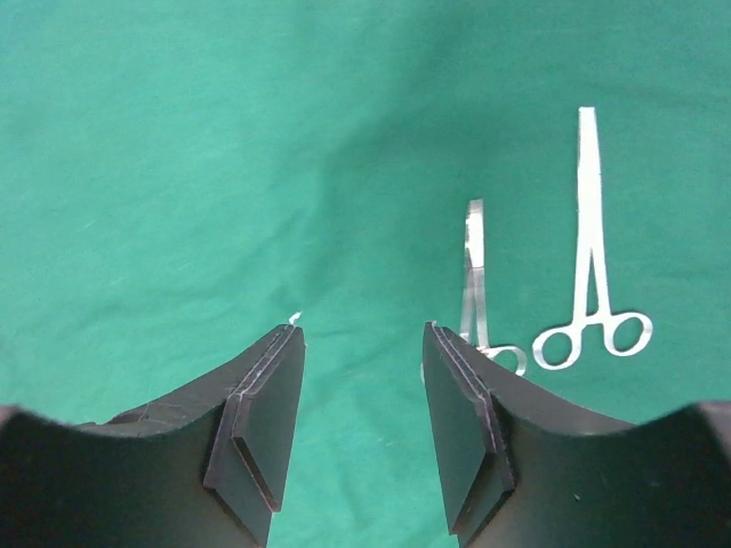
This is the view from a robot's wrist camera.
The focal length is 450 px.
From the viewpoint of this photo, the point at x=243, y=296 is 26 centimetres away.
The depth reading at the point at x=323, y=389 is 29 centimetres.
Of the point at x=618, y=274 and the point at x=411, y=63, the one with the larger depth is the point at x=618, y=274.
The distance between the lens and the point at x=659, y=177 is 24 centimetres.
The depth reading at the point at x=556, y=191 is 24 centimetres.
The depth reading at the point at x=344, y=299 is 26 centimetres.
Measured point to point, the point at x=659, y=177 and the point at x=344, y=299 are 19 centimetres apart.
